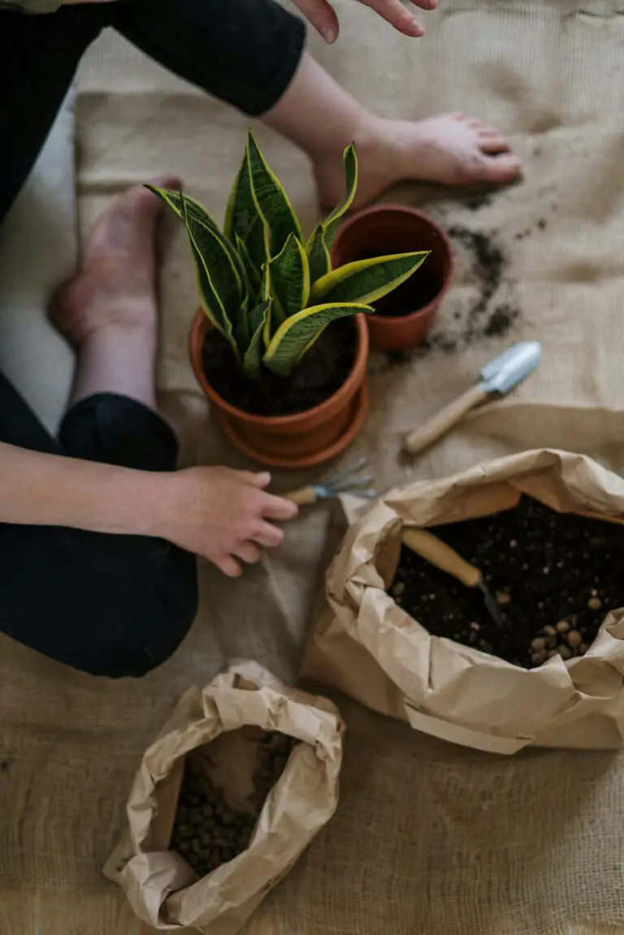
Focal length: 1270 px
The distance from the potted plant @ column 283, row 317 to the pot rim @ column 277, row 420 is 0.11 m.
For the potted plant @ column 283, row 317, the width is 0.23 m.
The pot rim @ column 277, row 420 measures 0.17 m across.
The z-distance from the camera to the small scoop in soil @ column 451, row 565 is 1.30 m.
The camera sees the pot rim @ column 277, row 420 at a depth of 1.29 m.
